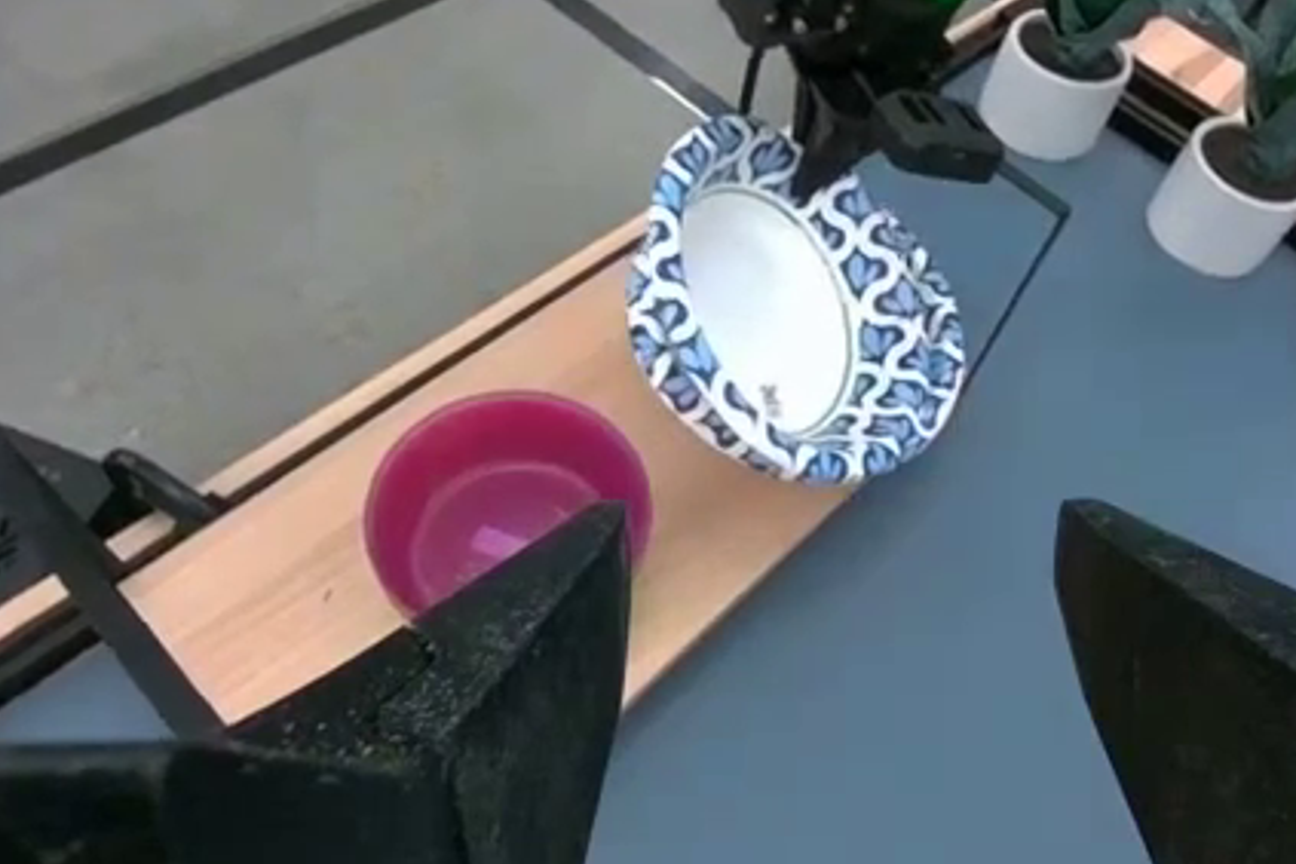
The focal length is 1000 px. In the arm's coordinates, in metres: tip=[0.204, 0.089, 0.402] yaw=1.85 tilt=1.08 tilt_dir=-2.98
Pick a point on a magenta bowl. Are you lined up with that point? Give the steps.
Magenta bowl: at (513, 458)
Going straight down, the gripper lands: below the image
Offset right in the image ≈ -0.063 m
Offset up in the image ≈ 0.218 m
Image right, in the arm's axes = (cos(yaw), sin(yaw)) = (cos(1.85), sin(1.85)) = (-0.276, 0.961)
Image up, in the arm's axes = (-sin(yaw), cos(yaw)) = (-0.961, -0.276)
Move = offset right · image right + offset up · image up = -0.063 · (-0.276, 0.961) + 0.218 · (-0.961, -0.276) = (-0.192, -0.121) m
Goal = tip + move = (0.204, 0.089) + (-0.192, -0.121) = (0.012, -0.032) m
Length of the move = √((-0.192)² + (-0.121)²) = 0.227 m
Lined up (within 0.02 m)? 0.227 ≥ 0.02, so no
